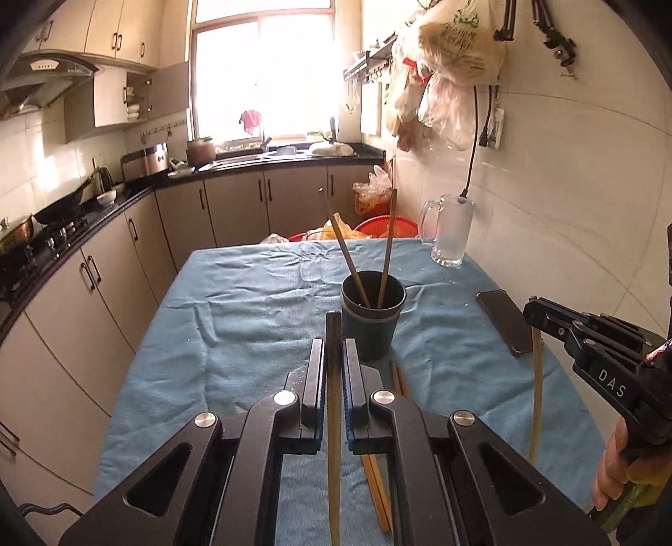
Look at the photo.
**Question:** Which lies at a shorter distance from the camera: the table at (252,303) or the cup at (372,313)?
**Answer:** The cup is closer.

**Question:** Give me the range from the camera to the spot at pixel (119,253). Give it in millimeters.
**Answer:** 942 mm from the camera.

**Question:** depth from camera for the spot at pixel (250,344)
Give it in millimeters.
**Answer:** 370 mm.

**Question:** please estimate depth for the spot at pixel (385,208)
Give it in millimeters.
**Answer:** Around 1365 mm.

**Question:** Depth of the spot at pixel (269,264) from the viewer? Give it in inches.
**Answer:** Close to 22.0 in.

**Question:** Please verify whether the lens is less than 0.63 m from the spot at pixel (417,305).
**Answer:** yep

